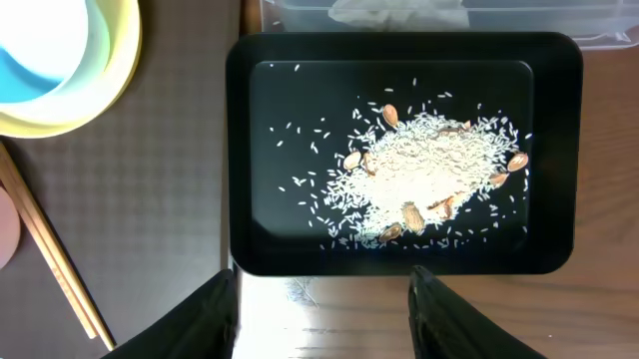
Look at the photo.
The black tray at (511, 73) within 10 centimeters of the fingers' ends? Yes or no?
No.
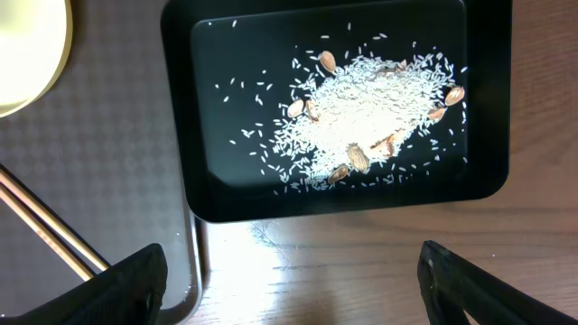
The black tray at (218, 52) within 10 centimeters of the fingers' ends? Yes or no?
No.
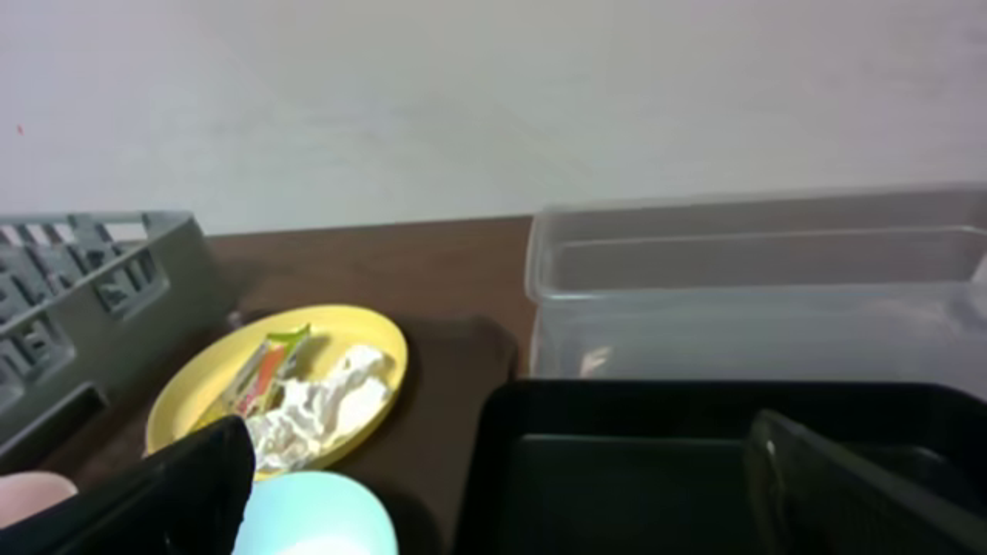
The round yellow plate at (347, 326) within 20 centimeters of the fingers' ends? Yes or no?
No.
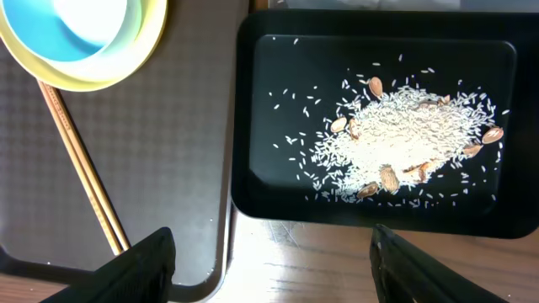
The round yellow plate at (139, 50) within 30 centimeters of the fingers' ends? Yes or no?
Yes.
